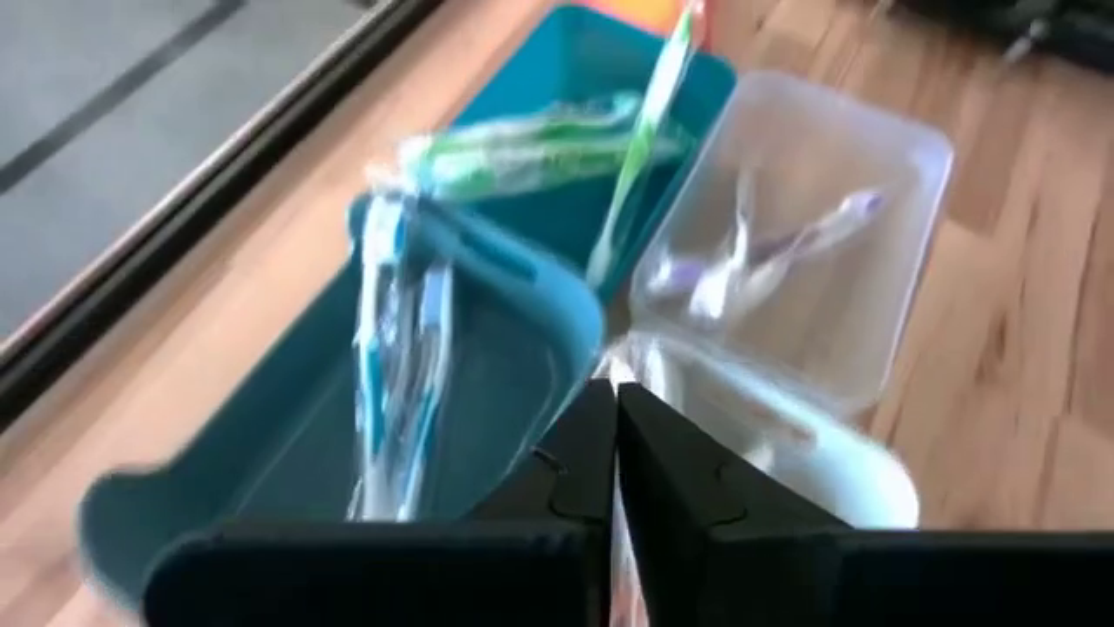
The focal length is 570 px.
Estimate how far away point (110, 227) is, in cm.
134.4
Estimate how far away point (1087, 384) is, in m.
0.33
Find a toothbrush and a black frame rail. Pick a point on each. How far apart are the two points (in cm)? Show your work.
Toothbrush: at (674, 58), depth ≈ 33.0 cm
Black frame rail: at (53, 342), depth ≈ 30.3 cm
Gap in the image plane ≈ 38.2 cm
Depth gap = 33.0 − 30.3 = 2.7 cm
Straight-line distance = √(gap in the image plane² + depth gap²) = √(38.2² + 2.7²) = 38.3 cm
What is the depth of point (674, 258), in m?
0.28
